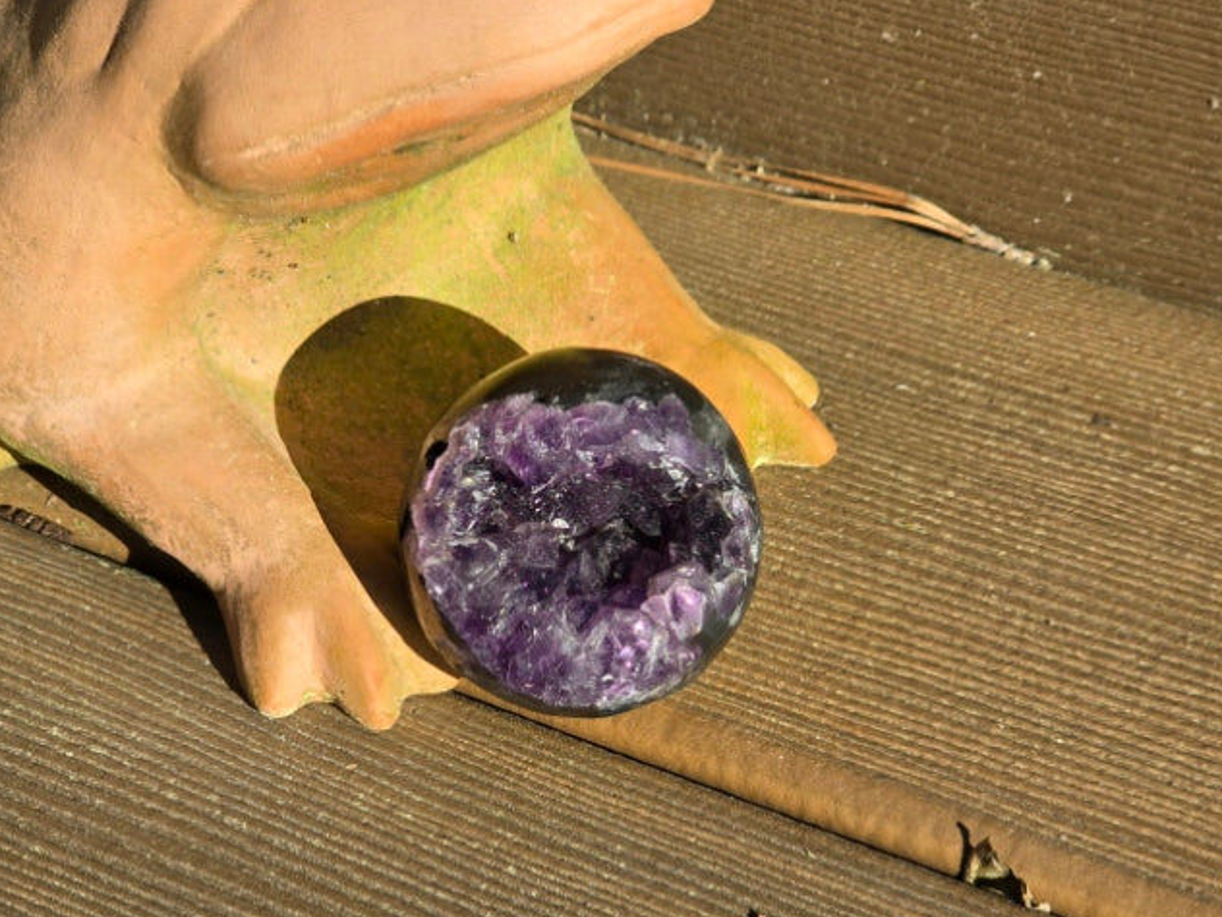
Operator: Confirm or deny: the amethyst cluster sphere is wider than 3cm.
(A) Yes (B) No
Robot: (A) Yes
Operator: which one is more distant the amethyst cluster sphere or the dried pine needle at x=803, y=186
(A) the dried pine needle (B) the amethyst cluster sphere
Robot: (A) the dried pine needle
